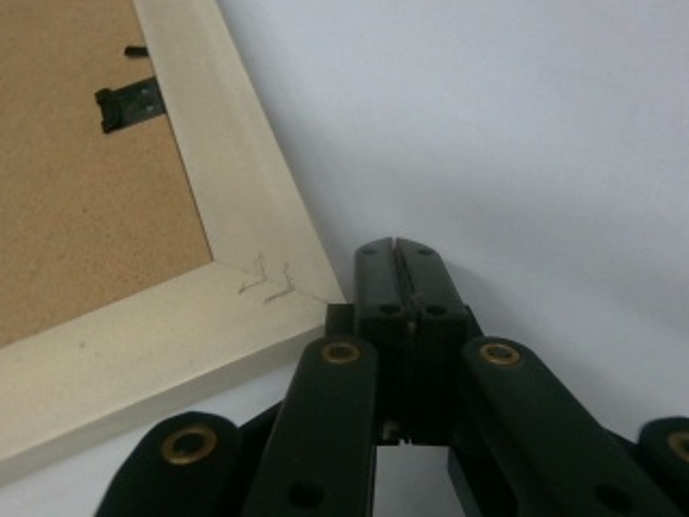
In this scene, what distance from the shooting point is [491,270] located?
0.117m

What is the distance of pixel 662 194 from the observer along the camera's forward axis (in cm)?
12.1

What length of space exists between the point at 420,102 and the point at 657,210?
7.0 centimetres

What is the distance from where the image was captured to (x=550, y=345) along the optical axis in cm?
10.9

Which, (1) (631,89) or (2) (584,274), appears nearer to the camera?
(2) (584,274)

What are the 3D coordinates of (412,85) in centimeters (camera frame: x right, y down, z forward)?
(2.1, -5.3, 14.2)

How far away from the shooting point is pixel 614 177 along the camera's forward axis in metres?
0.125

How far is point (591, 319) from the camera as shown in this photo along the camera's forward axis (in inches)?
4.34

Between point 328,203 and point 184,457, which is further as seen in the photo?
point 328,203

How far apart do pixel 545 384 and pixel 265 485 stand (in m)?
0.040

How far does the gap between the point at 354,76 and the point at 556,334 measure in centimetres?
9.5

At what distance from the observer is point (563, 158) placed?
12.8 centimetres

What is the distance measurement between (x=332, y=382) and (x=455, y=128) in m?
0.094

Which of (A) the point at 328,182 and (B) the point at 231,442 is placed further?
(A) the point at 328,182

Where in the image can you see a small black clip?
[128,104]

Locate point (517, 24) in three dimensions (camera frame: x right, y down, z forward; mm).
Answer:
(56, -75, 149)

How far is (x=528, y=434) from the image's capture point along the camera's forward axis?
0.183 feet

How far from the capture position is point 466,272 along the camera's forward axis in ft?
0.386
